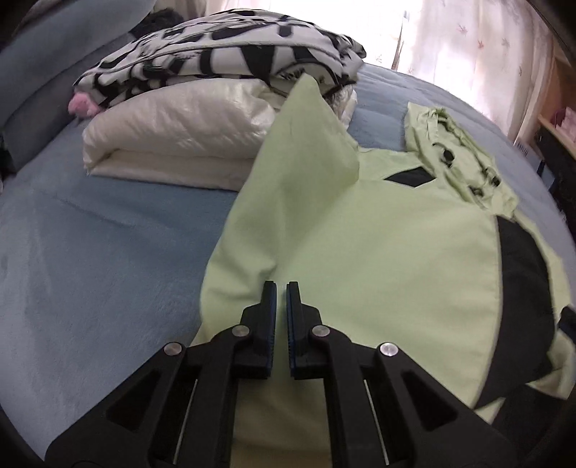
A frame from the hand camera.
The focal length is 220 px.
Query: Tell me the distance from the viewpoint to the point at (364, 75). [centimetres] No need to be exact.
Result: The point at (364, 75) sits about 57 centimetres away.
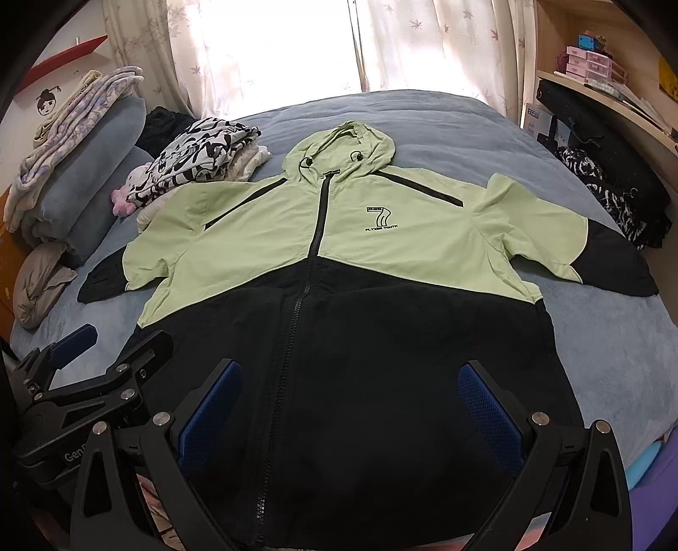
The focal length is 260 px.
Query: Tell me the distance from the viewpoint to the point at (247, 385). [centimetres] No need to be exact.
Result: The point at (247, 385) sits about 24 centimetres away.
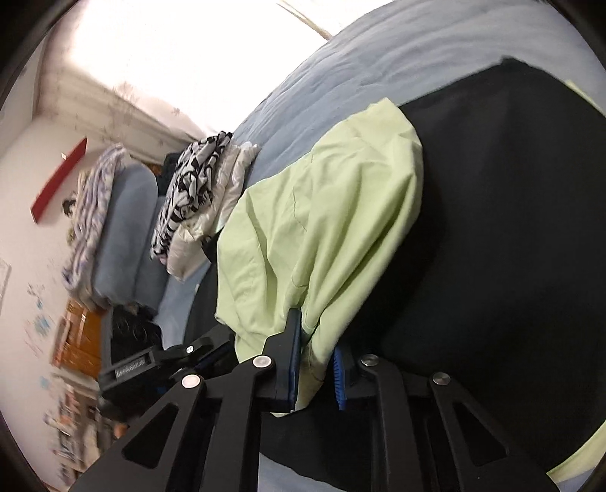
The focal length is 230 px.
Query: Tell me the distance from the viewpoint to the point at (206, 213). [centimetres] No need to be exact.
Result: The point at (206, 213) sits about 49 centimetres away.
